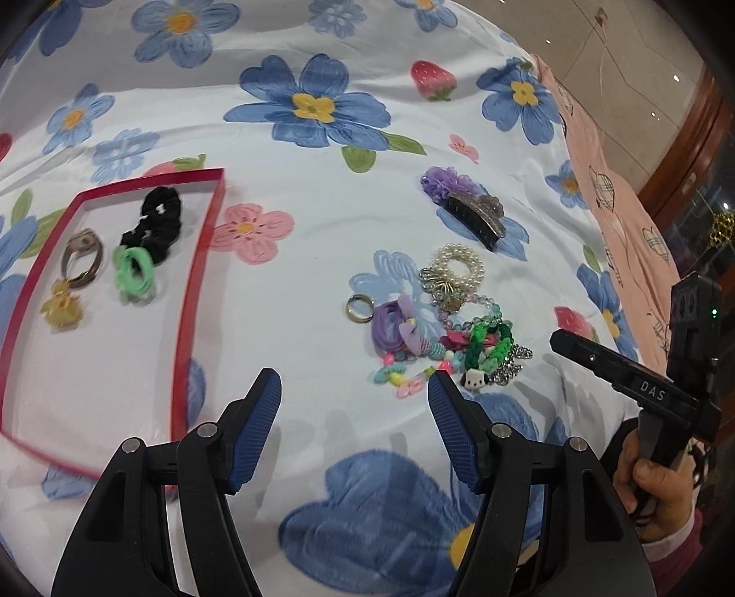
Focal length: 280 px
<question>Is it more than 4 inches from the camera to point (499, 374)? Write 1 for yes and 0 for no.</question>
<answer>1</answer>
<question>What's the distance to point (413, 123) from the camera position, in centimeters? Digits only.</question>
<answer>46.4</answer>
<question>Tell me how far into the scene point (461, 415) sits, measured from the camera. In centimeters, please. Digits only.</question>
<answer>8.2</answer>
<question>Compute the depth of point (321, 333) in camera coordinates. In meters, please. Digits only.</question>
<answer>0.207</answer>
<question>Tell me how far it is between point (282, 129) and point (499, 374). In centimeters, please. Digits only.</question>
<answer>40.3</answer>
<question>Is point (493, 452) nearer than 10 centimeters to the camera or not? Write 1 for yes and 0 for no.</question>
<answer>1</answer>
